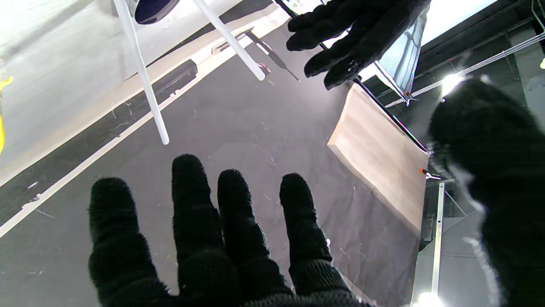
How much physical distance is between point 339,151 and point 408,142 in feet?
1.751

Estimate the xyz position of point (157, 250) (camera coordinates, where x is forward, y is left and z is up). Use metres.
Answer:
(0.479, 0.232, -0.198)

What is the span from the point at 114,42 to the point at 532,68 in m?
3.458

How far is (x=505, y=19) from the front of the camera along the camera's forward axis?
2591 millimetres

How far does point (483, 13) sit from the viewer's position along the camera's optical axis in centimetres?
270.0

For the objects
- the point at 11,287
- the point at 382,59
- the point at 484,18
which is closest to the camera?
the point at 11,287

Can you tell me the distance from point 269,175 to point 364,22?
47.7 centimetres

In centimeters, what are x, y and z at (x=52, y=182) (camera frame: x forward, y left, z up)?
(41.7, 39.5, -5.1)

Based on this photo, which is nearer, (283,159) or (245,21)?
(283,159)

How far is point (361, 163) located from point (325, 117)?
22.4cm

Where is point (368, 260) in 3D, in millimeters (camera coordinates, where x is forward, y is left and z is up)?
(742, -318, -339)

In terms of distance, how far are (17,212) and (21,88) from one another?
245 millimetres

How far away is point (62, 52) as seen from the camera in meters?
0.290

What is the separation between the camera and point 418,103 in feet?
10.918

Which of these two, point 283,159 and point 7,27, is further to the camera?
point 283,159

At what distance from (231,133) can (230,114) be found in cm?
5.8

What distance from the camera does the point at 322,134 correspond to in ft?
2.739

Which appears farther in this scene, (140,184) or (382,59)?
(382,59)

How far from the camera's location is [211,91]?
65.3cm

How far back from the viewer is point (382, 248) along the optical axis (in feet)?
2.602

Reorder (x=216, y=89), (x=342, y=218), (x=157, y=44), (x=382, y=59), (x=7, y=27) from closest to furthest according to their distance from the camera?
(x=7, y=27), (x=157, y=44), (x=216, y=89), (x=342, y=218), (x=382, y=59)

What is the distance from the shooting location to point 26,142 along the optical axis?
365 mm

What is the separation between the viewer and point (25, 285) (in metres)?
0.374
